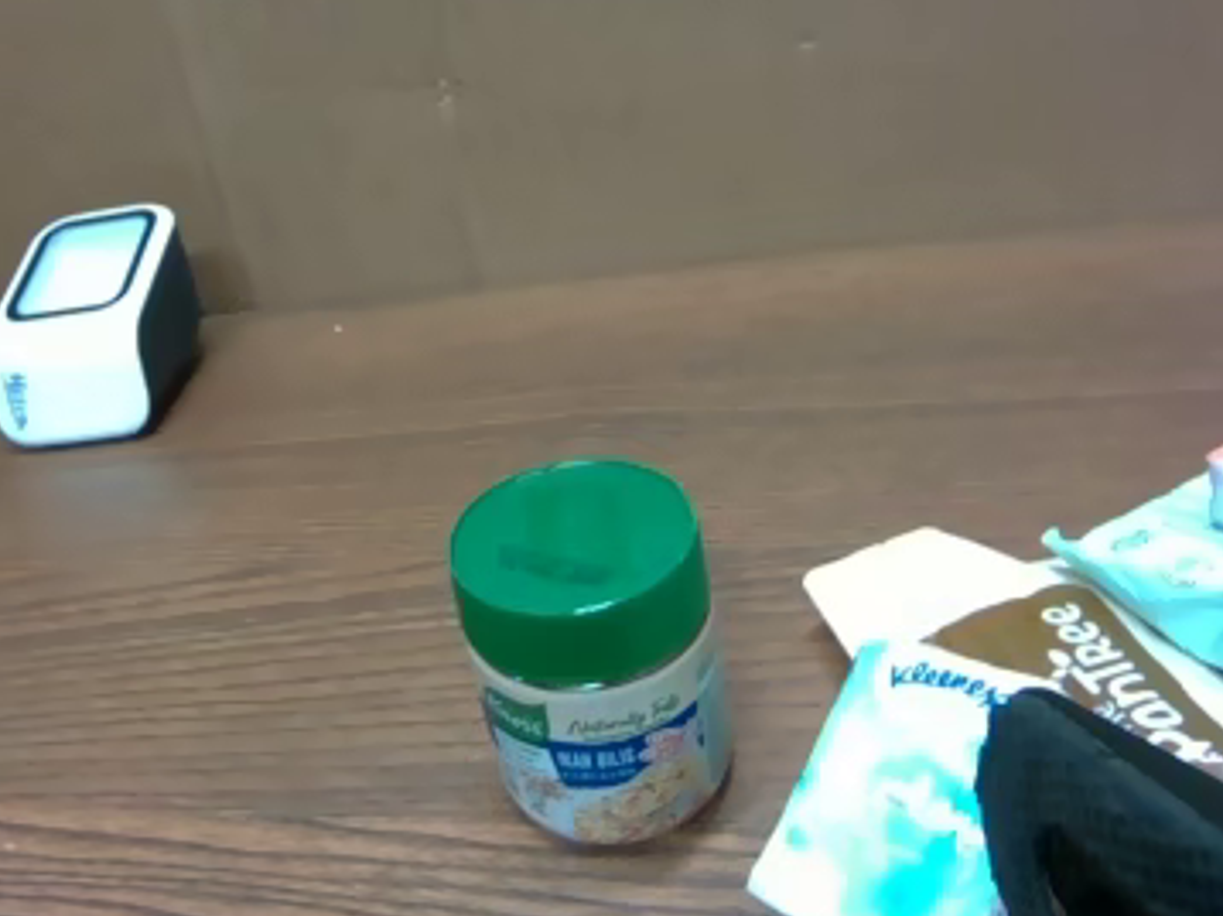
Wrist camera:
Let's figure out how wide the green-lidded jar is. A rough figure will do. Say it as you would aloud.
Fifty-nine millimetres

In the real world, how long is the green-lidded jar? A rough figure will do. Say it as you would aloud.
Ninety-eight millimetres

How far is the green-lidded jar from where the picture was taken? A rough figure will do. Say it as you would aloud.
Two hundred eighty-one millimetres

